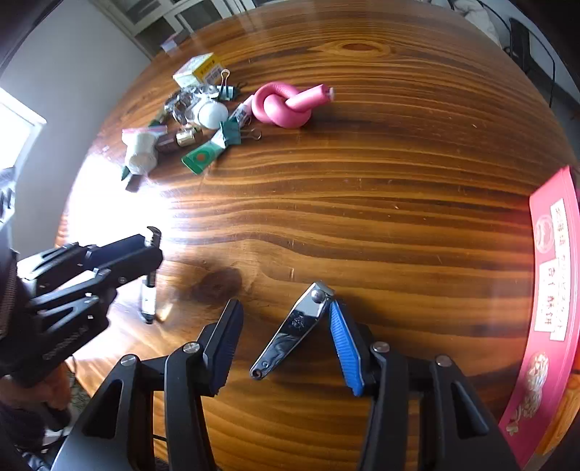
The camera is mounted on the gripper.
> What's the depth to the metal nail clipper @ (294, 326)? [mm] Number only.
115
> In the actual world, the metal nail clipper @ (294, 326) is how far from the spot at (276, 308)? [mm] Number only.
20
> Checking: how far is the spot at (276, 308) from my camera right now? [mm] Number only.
132
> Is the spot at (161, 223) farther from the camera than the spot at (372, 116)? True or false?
true
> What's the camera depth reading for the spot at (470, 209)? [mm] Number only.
106
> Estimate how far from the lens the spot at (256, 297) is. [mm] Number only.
138
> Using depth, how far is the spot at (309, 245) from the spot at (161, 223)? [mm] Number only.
139
